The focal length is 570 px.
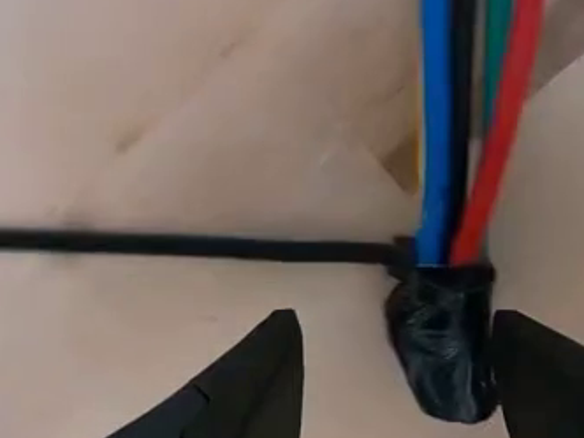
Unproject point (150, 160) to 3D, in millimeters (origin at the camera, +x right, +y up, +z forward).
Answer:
(-27, 11, 116)

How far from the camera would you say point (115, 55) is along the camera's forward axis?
0.367 feet

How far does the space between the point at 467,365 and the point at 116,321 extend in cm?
7.5

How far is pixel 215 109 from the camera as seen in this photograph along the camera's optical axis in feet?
0.37

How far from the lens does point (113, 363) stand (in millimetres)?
128

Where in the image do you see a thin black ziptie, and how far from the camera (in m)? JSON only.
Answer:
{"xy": [87, 241], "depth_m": 0.122}

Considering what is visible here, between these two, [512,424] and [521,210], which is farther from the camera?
[521,210]

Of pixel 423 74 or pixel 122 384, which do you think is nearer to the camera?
pixel 423 74

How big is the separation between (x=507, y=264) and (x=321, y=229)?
0.04 meters

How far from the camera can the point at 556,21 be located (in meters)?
0.10

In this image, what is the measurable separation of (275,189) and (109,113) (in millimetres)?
35

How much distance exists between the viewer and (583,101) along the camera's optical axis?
10.7 cm

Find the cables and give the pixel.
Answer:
(468,74)

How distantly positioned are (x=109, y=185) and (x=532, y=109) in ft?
0.28

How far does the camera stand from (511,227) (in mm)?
114

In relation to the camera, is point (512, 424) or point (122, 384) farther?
point (122, 384)

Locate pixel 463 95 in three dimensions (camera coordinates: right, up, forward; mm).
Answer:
(32, 23, 105)

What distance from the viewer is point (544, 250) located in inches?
4.52

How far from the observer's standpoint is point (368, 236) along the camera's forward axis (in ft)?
0.38
